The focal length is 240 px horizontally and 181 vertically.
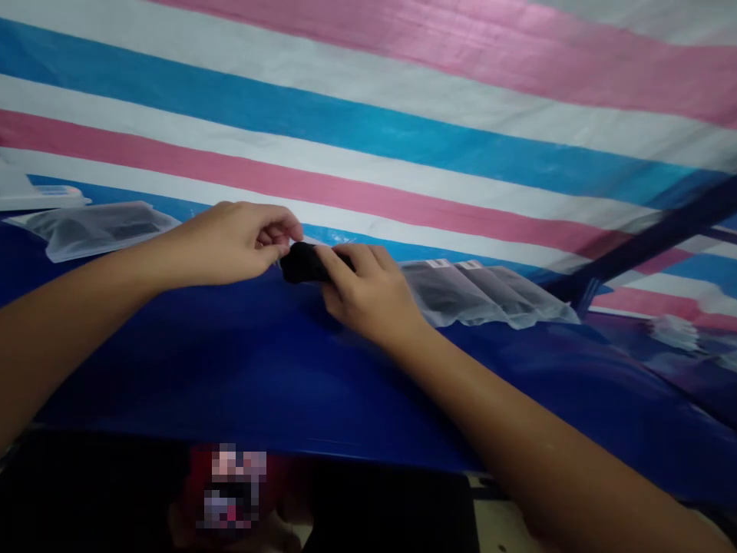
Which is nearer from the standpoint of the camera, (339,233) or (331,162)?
(331,162)

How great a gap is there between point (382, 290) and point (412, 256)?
14.29 inches

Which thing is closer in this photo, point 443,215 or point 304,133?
point 304,133

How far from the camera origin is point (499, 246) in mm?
577

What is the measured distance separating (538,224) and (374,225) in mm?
293

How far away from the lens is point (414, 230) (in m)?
0.53

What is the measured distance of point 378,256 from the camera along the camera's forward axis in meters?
0.24

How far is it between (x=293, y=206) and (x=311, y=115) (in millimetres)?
176

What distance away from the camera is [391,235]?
1.712 ft

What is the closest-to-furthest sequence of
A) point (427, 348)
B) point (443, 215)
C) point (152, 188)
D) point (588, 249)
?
1. point (427, 348)
2. point (152, 188)
3. point (443, 215)
4. point (588, 249)

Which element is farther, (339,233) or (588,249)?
(588,249)

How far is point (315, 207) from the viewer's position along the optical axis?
1.476 ft

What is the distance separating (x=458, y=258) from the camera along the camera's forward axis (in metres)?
0.59

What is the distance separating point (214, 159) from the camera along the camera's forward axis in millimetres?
359

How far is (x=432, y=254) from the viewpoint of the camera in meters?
0.58

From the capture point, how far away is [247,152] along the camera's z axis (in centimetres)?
34.9

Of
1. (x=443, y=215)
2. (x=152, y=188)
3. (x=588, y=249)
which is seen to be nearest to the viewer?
(x=152, y=188)

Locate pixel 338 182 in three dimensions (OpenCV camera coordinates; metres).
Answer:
(-0.053, -0.222, 0.425)

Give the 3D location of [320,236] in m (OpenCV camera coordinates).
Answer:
(-0.101, -0.112, 0.497)

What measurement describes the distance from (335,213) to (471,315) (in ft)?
1.04

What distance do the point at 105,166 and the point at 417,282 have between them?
0.57 metres

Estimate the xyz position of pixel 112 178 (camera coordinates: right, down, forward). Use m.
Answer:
(-0.412, -0.214, 0.292)

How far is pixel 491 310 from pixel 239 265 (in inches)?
14.04
